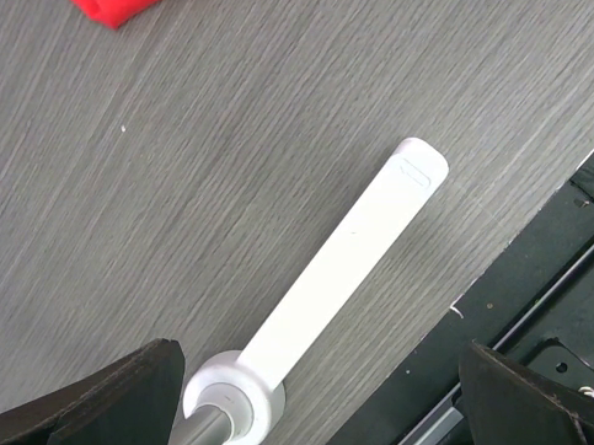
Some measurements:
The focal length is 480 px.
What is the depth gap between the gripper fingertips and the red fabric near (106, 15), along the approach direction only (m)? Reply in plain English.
To be level with the red fabric near (106, 15), the gripper must still advance 0.20 meters.
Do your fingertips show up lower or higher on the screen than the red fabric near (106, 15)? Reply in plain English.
The fingertips are lower in the frame.
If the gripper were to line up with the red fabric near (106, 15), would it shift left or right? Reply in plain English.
Horizontally, the red fabric near (106, 15) is offset from the gripper to the left.
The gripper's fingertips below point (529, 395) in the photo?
No.
